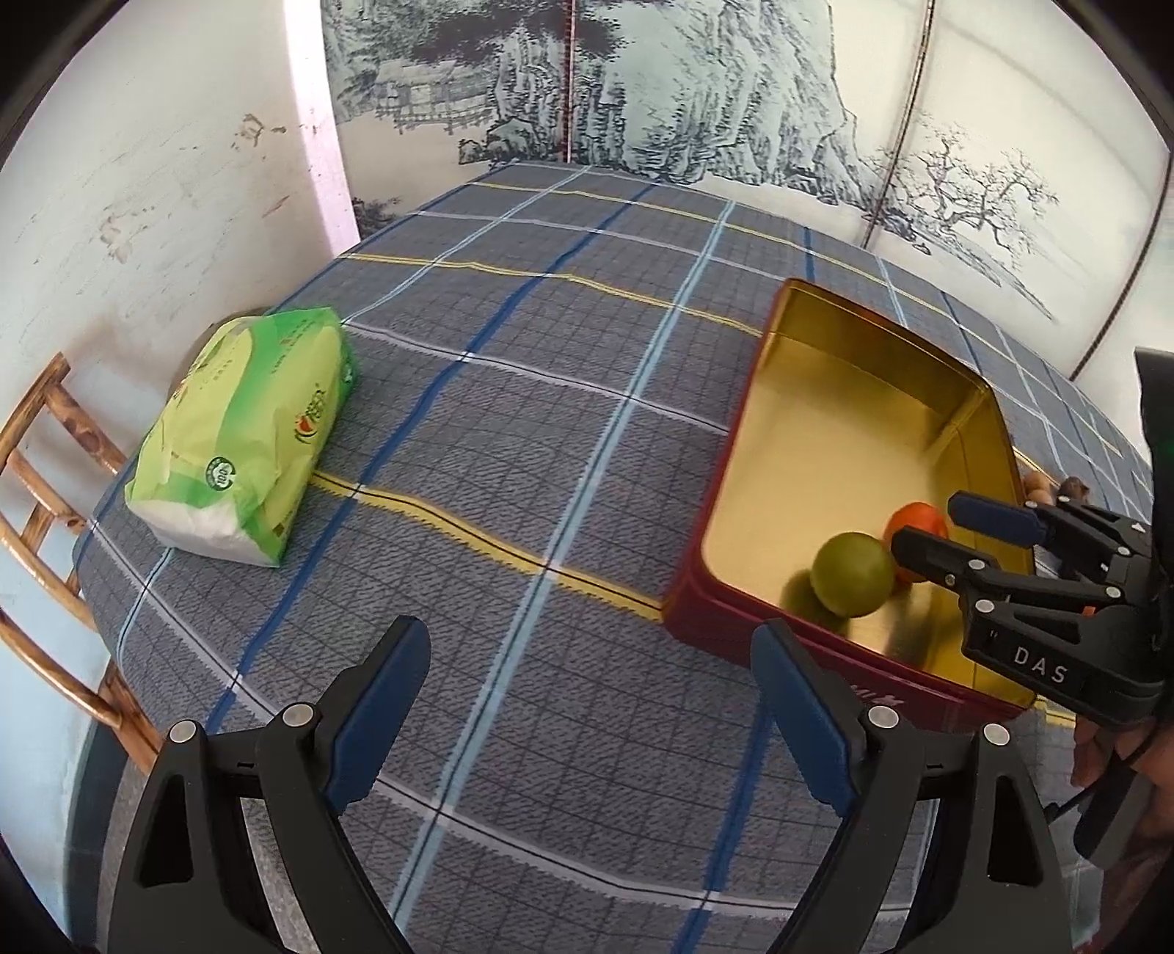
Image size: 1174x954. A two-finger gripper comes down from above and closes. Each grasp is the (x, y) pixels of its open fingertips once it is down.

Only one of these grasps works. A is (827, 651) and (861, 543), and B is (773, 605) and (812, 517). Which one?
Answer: A

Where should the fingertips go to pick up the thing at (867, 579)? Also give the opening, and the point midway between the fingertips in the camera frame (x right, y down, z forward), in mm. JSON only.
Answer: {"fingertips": [[778, 558], [894, 613]], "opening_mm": 66, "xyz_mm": [112, 40, 176]}

